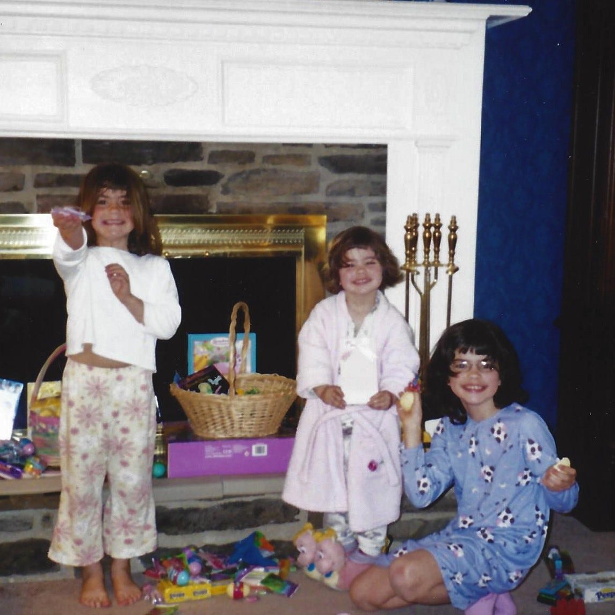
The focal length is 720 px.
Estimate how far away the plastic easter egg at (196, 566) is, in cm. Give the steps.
Endpoints: (195, 558), (195, 576)
Physical size ≈ 5.5 cm
Size in pixels = 576 − 558 = 18 px
Depth = focal length × physical size / size in pixels = 720 × 5.5 / 18 = 220.0 cm
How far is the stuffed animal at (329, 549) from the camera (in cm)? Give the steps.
Endpoints: (325, 529), (325, 576)
Physical size ≈ 13.9 cm
Size in pixels = 576 − 529 = 47 px
Depth = focal length × physical size / size in pixels = 720 × 13.9 / 47 = 212.9 cm
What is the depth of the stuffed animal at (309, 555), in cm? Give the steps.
Endpoints: (307, 522), (312, 577)
Physical size ≈ 16.5 cm
Size in pixels = √((312 − 307)² + (577 − 522)²) = 55 px
Depth = focal length × physical size / size in pixels = 720 × 16.5 / 55 = 216.0 cm
